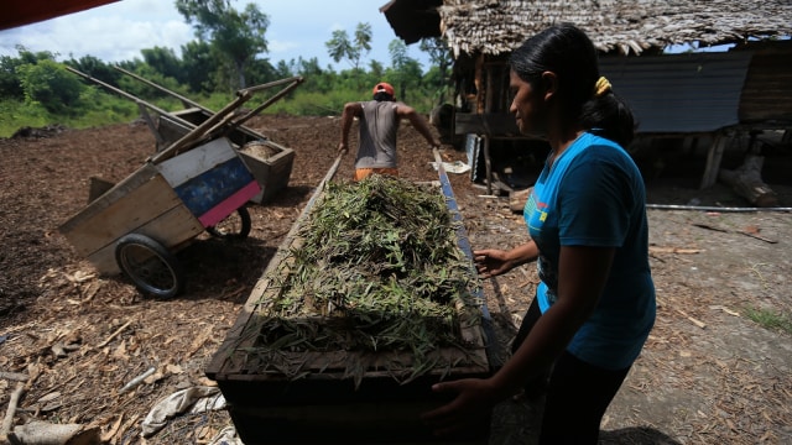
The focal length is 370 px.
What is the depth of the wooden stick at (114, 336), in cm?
346.5
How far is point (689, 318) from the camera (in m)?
3.781
